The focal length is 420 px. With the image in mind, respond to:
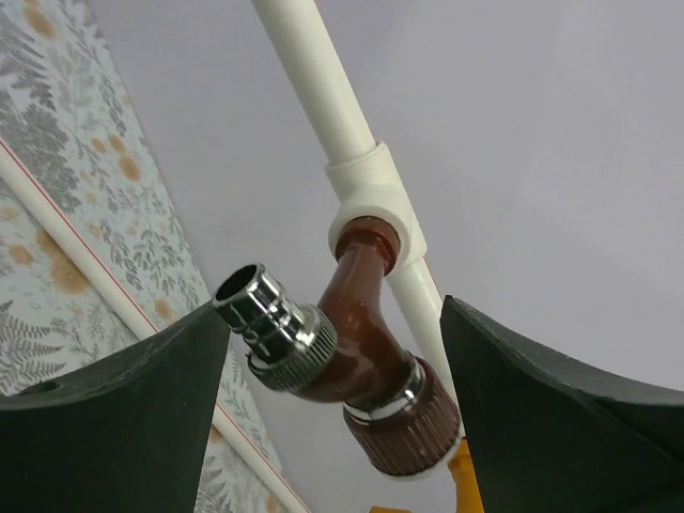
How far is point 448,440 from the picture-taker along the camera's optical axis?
0.135 metres

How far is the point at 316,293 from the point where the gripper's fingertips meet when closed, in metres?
0.527

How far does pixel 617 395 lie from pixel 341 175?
0.155 metres

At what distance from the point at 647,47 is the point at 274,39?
55.5 cm

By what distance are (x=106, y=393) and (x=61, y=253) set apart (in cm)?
48.9

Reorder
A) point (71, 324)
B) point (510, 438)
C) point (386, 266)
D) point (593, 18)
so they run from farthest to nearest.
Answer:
1. point (593, 18)
2. point (71, 324)
3. point (386, 266)
4. point (510, 438)

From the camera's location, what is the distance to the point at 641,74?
20.61 inches

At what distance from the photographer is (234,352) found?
28.01 inches

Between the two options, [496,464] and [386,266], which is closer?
[496,464]

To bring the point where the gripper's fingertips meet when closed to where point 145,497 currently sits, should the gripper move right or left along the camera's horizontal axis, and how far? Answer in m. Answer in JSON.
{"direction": "left", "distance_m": 0.037}

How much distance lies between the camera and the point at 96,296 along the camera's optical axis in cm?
49.6

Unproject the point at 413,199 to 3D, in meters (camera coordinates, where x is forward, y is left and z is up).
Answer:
(0.616, -0.107, 0.086)

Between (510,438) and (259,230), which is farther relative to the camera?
(259,230)

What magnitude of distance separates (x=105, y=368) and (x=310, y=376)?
1.85 inches

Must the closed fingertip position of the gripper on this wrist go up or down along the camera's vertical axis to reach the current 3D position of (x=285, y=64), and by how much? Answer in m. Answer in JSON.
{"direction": "up", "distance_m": 0.105}

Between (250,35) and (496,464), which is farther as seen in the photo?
(250,35)

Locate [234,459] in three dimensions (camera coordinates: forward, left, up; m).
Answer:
(0.621, 0.158, -0.300)

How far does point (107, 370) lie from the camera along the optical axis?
85 millimetres

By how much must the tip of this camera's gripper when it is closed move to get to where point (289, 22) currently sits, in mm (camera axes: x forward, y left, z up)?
(28, 20, 118)

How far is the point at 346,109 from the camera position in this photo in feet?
0.635

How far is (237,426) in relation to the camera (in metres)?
0.646

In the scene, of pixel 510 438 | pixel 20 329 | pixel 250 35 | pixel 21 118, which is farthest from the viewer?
pixel 250 35

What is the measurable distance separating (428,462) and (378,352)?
0.040 meters

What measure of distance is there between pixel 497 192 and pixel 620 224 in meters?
0.166

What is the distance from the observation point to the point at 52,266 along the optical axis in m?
0.456

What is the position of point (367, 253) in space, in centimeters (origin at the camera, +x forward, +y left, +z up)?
(16.9, -1.1, 0.2)

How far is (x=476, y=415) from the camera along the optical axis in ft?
0.366
